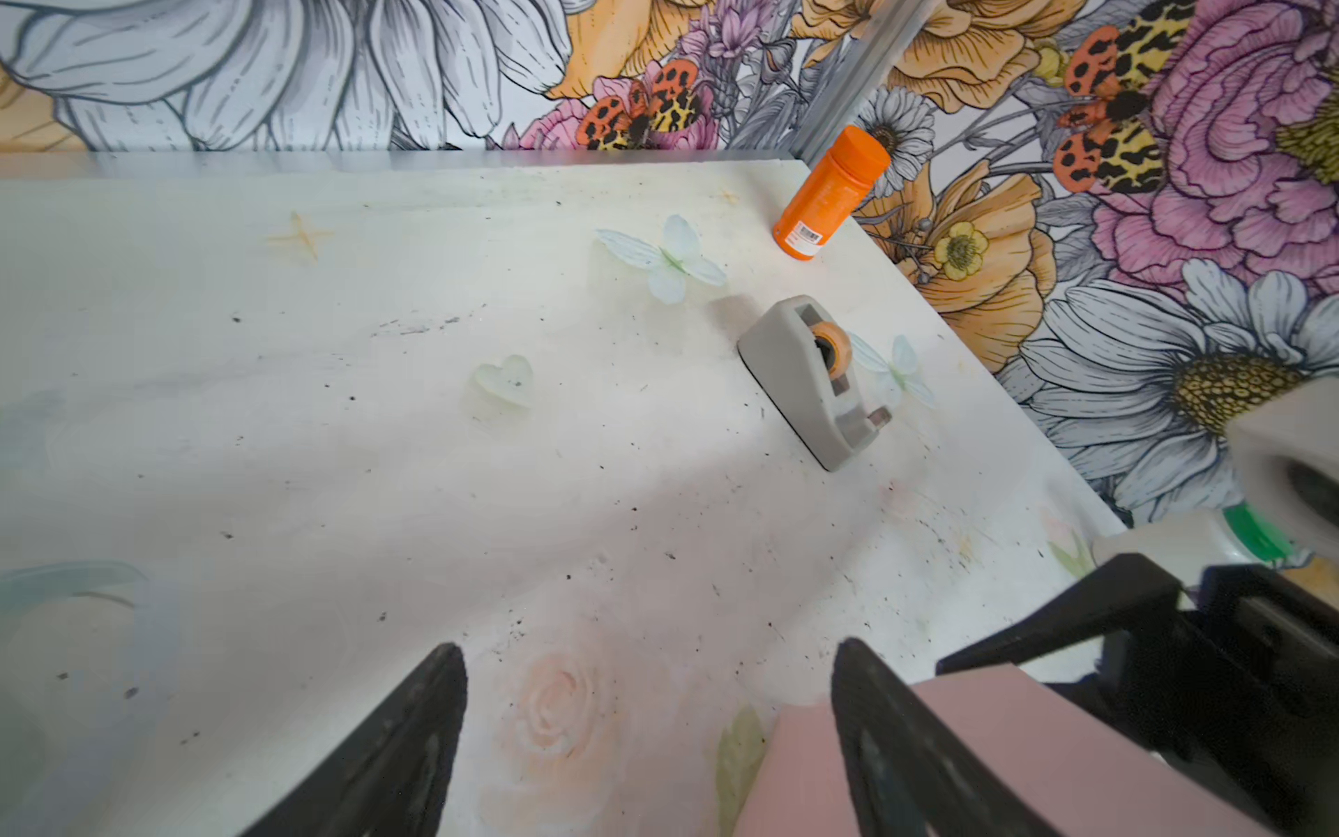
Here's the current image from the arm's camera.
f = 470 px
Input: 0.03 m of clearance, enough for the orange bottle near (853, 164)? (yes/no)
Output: No
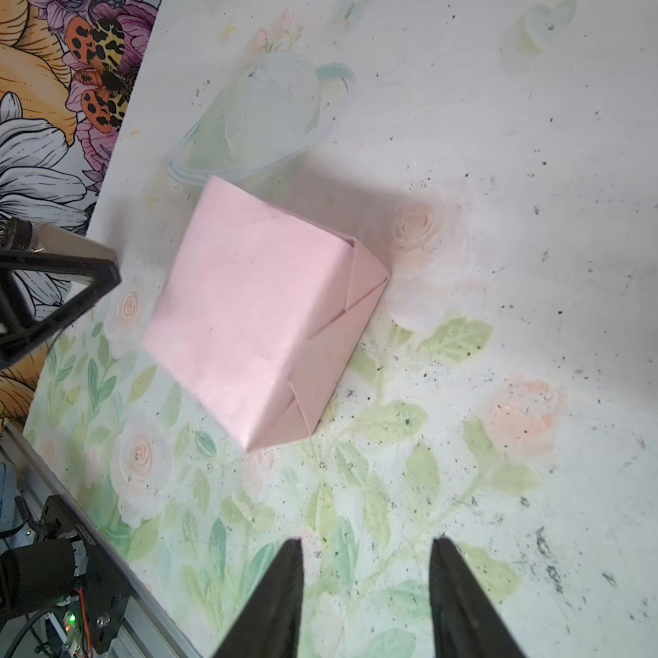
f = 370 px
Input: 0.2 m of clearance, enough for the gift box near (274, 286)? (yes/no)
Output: Yes
